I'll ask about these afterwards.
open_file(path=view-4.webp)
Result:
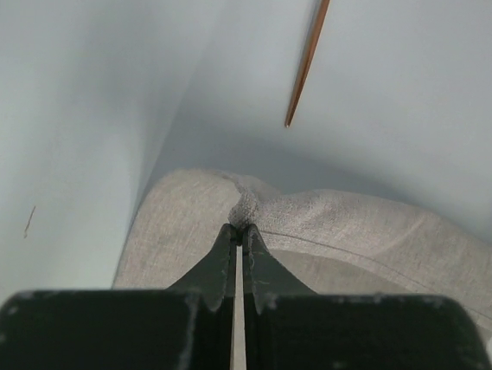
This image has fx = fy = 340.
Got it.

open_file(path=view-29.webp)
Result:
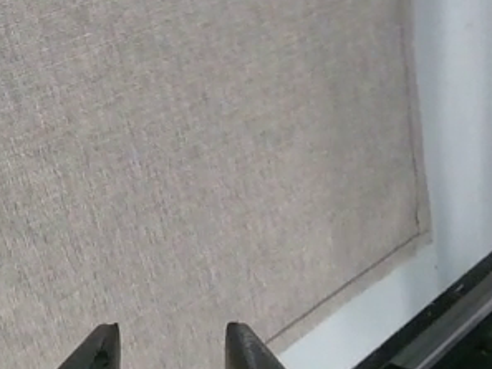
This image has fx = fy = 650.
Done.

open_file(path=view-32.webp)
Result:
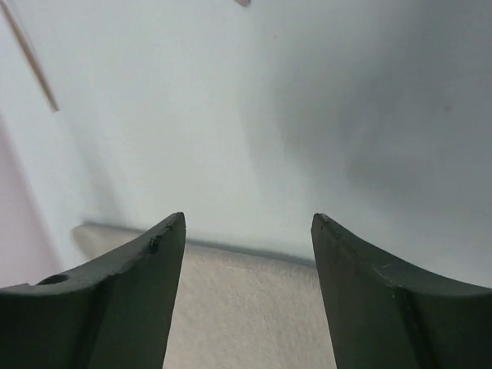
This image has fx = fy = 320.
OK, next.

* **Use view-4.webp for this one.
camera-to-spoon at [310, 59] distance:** 30.7 centimetres
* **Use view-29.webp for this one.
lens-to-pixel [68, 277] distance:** 24.4 centimetres
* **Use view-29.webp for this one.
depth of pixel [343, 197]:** 36.8 centimetres
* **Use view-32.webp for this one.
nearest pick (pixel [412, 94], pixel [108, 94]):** Pixel [412, 94]
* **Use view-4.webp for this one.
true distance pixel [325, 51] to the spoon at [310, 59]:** 1.9 centimetres
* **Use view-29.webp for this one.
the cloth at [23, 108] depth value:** 22.4 centimetres
